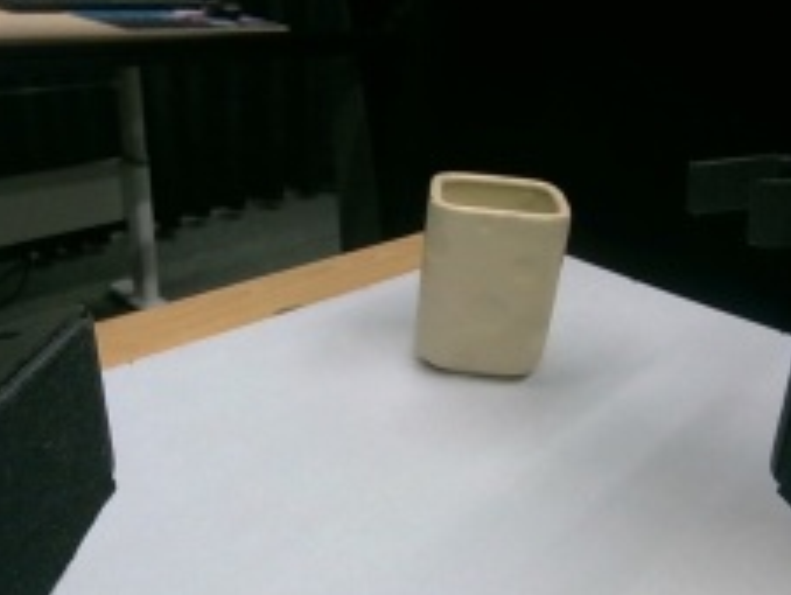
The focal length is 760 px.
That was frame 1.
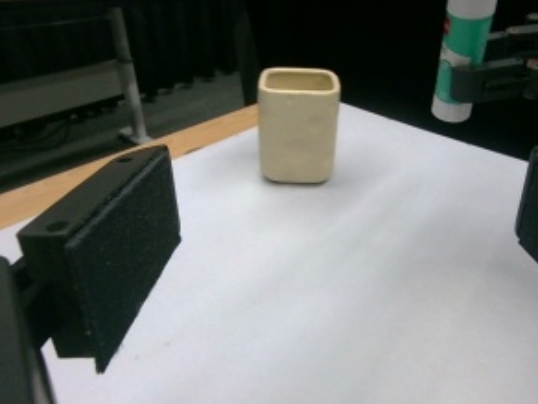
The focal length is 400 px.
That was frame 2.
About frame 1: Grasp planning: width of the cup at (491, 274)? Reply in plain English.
Edge to edge, the cup at (491, 274) spans 0.082 m.
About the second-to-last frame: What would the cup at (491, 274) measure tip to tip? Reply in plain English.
In real life, the cup at (491, 274) is about 0.132 m long.
